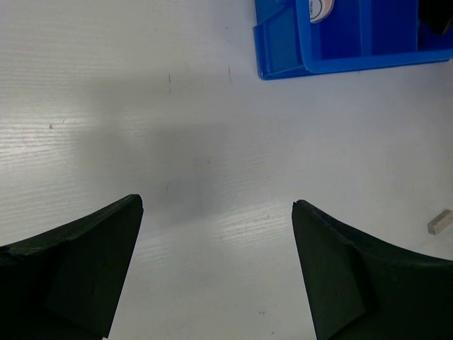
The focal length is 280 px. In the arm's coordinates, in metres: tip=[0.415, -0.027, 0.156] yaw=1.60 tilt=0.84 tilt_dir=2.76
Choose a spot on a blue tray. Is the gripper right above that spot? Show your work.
Blue tray: at (397, 42)
Where the gripper would land: (164, 172)
Error right in the image ≈ 0.248 m
Error up in the image ≈ 0.140 m
Image right, in the arm's axes = (cos(yaw), sin(yaw)) = (cos(1.60), sin(1.60)) = (-0.029, 1.000)
Image up, in the arm's axes = (-sin(yaw), cos(yaw)) = (-1.000, -0.029)
Move = error right * image right + error up * image up = 0.248 * (-0.029, 1.000) + 0.140 * (-1.000, -0.029) = (-0.147, 0.244) m
Target = tip + move = (0.415, -0.027) + (-0.147, 0.244) = (0.268, 0.217) m
Length of the move = sqrt((-0.147)^2 + 0.244^2) = 0.285 m
Lined up (within 0.02 m)? 0.285 >= 0.02, so no
